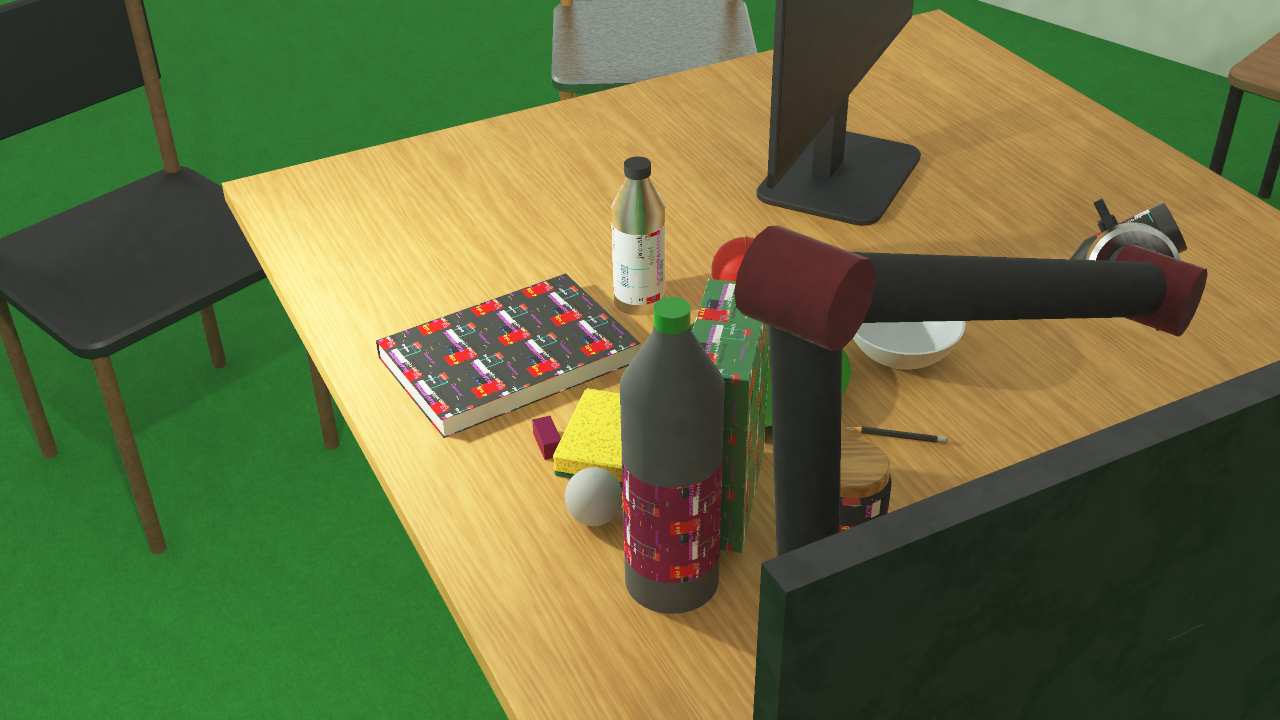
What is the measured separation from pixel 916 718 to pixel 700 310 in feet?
2.144

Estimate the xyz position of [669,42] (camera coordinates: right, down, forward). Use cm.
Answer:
(6.4, -68.8, 307.8)

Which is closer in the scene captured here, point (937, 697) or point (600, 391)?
point (937, 697)

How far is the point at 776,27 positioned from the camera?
1.539 m

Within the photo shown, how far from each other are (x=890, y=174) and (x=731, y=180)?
0.213 m

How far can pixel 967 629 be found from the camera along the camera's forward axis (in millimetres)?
684

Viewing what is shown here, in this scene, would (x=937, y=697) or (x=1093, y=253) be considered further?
(x=1093, y=253)

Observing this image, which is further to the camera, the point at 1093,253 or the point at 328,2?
the point at 328,2

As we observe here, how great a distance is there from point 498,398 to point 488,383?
2.8 centimetres

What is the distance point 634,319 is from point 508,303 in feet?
0.486

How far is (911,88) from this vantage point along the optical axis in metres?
2.128

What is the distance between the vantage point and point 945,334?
1602mm

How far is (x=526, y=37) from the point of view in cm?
419.3

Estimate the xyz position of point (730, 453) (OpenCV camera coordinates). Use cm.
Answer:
(8.2, 8.5, 128.5)

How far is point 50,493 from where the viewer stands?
8.640 ft

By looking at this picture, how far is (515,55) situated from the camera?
4.096 metres

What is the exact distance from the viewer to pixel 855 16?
5.830 ft

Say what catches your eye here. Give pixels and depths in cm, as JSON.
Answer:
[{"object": "monitor", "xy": [818, 98], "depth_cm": 172.5}, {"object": "bottle", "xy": [638, 241], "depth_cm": 160.9}]
